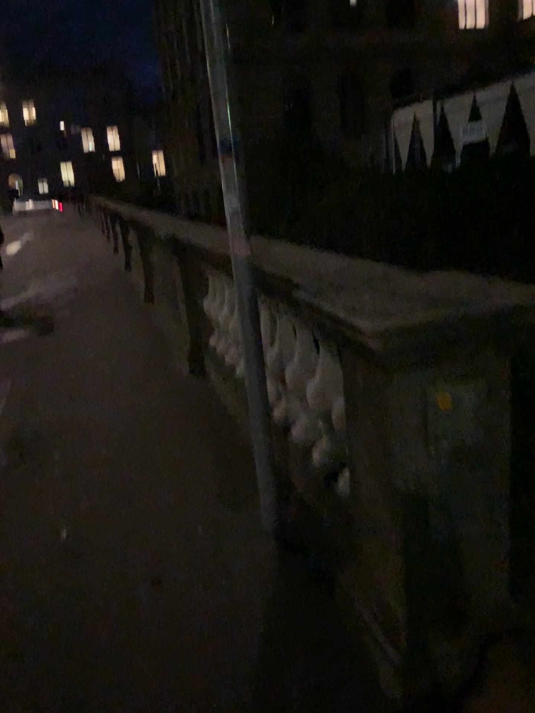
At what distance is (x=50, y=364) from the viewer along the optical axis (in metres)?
4.95

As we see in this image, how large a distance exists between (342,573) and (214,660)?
0.46 m

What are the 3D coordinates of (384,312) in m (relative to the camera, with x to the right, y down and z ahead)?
(0.26, -0.08, 1.32)

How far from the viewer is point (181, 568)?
7.22 feet

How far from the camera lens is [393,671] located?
1.61 meters

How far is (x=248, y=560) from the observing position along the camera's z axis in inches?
86.7

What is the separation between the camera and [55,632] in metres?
1.96

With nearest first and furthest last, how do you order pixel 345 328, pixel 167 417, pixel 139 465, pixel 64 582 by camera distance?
pixel 345 328
pixel 64 582
pixel 139 465
pixel 167 417

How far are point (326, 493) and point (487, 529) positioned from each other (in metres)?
0.76

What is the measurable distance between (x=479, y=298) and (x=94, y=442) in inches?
100

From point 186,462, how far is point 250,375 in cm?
106

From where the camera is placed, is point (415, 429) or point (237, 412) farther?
point (237, 412)

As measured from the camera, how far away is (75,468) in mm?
3080

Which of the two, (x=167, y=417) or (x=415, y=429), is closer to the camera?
(x=415, y=429)

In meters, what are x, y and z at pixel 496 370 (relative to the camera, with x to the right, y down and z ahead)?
(0.60, 0.06, 1.53)

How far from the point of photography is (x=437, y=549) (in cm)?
159

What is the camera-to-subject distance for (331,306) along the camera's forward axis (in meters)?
1.42

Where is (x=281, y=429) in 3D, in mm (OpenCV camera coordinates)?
(73, 386, 2844)

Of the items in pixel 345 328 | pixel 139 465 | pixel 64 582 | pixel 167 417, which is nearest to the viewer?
pixel 345 328

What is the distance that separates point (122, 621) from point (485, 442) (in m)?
1.31

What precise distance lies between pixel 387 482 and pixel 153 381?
9.50ft

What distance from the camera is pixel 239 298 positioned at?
2.03 m

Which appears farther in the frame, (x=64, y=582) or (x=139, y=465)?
(x=139, y=465)
